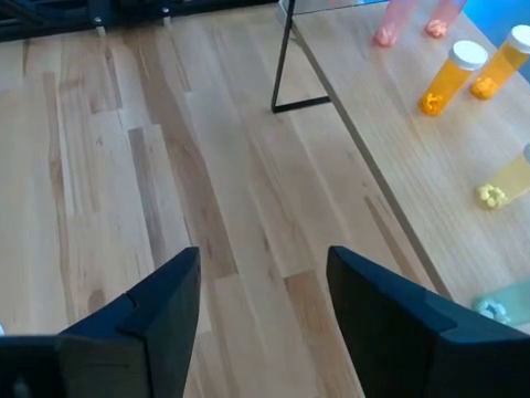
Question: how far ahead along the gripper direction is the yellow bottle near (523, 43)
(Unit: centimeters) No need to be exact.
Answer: 22 centimeters

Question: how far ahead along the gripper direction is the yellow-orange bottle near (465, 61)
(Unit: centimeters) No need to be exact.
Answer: 20 centimeters

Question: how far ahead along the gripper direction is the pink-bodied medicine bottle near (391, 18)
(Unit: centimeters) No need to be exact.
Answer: 29 centimeters

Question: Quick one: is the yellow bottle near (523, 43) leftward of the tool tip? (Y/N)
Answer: N

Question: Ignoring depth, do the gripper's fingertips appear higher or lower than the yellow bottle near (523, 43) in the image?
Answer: Lower

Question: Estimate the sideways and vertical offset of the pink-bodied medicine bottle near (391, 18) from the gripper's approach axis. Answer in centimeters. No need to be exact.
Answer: Right by 14 centimeters, up by 10 centimeters

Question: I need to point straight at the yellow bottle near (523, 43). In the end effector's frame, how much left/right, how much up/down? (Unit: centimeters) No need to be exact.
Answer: Right by 22 centimeters, up by 7 centimeters

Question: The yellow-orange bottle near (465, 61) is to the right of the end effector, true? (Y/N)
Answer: Y

